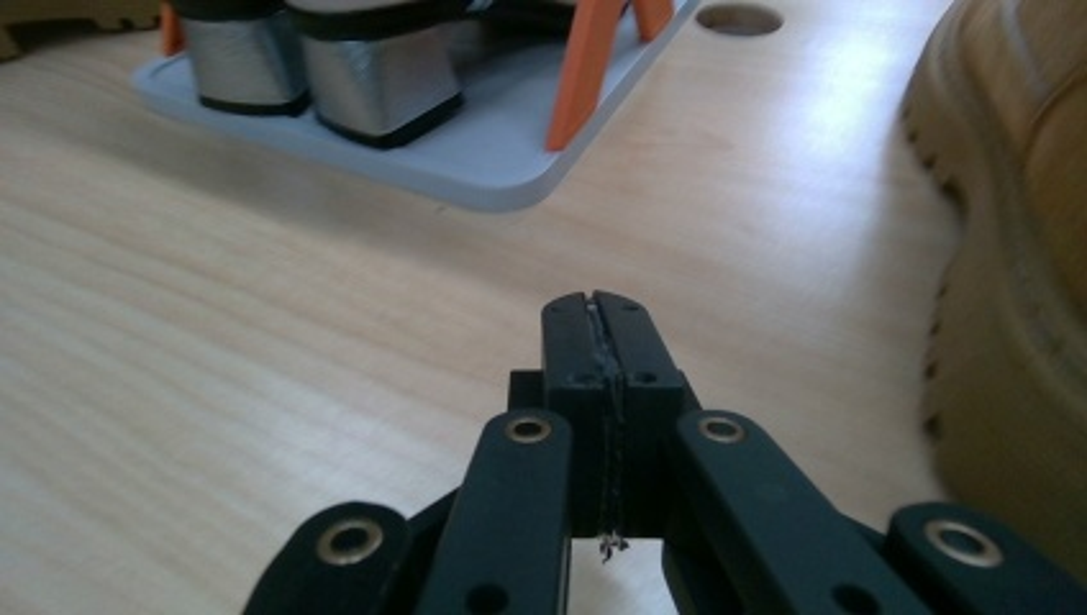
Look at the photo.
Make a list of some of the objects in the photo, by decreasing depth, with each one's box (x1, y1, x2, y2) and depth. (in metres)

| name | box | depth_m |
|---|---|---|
| orange plastic bracket | [159, 3, 185, 56] | 0.298 |
| silver metal cylinder | [182, 10, 308, 115] | 0.237 |
| gray plastic tray | [133, 0, 697, 210] | 0.227 |
| orange plastic bracket | [546, 0, 674, 151] | 0.219 |
| silver metal cylinder | [303, 28, 461, 149] | 0.219 |
| tan leather boot | [905, 0, 1087, 579] | 0.176 |

